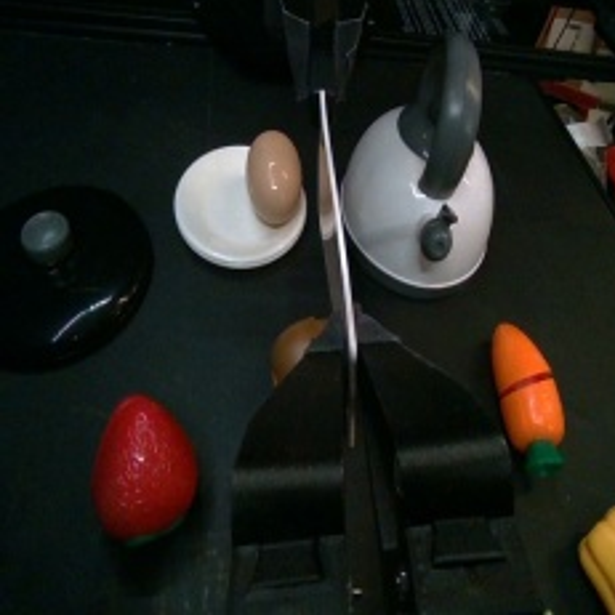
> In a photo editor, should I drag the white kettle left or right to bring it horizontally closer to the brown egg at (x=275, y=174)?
left
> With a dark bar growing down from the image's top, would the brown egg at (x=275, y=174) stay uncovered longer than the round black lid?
no
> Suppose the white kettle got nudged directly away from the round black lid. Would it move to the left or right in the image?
right
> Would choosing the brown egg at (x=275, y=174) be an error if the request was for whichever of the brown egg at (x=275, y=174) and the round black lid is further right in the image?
no
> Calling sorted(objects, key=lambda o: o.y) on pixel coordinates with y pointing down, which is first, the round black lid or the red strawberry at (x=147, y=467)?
the round black lid
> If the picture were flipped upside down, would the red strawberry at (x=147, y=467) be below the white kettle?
no
